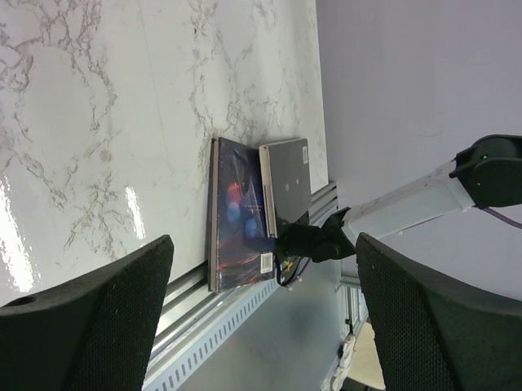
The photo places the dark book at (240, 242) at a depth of 47.8 cm.
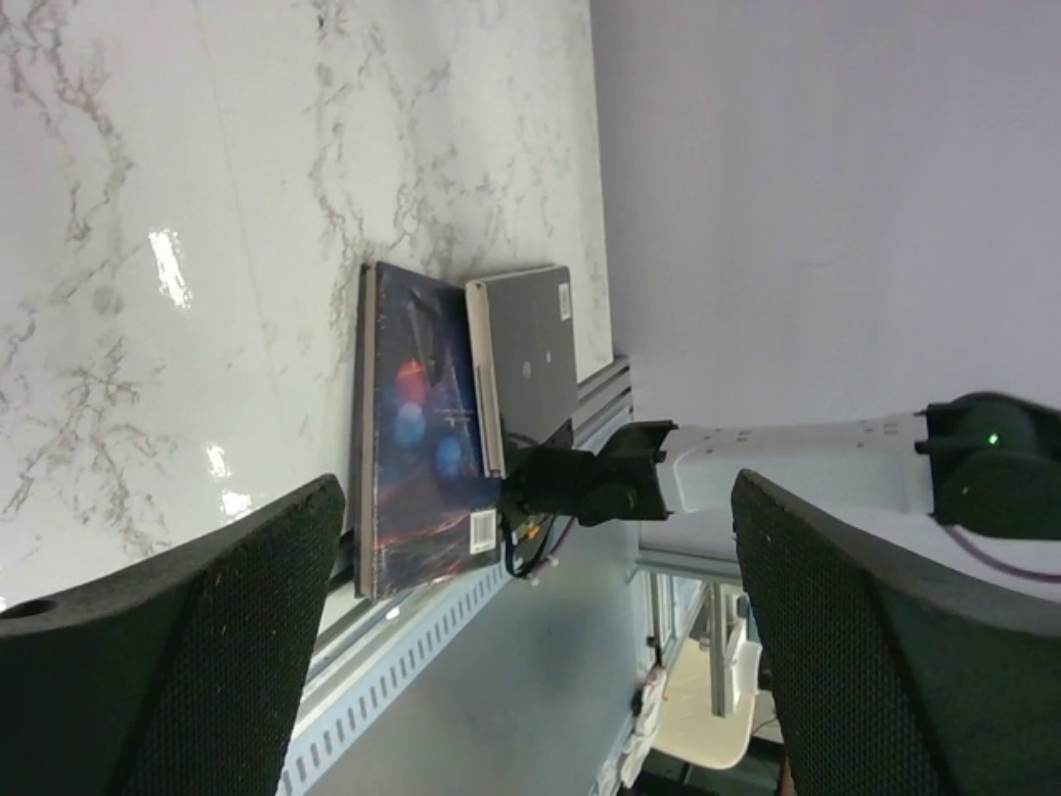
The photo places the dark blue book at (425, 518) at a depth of 45.0 cm.
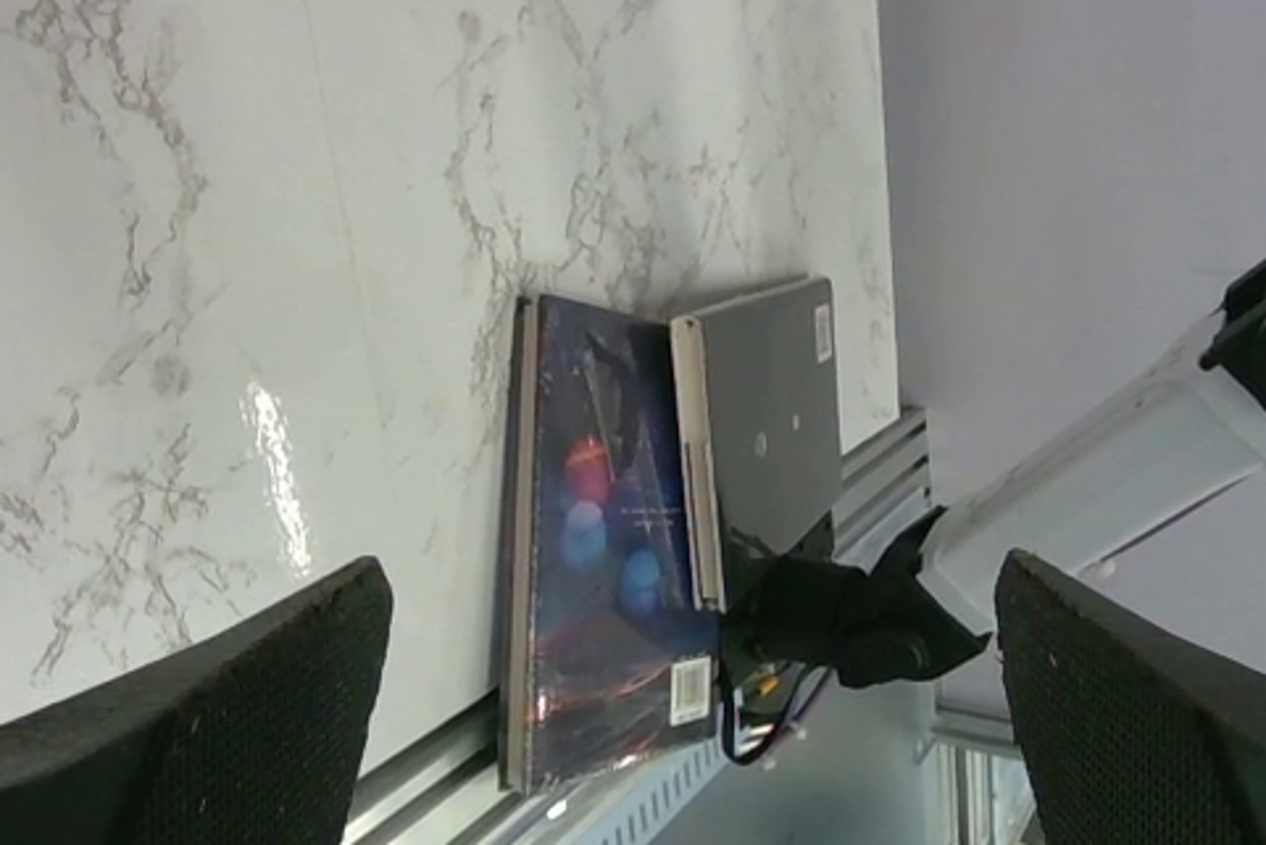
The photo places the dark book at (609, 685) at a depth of 48.2 cm.
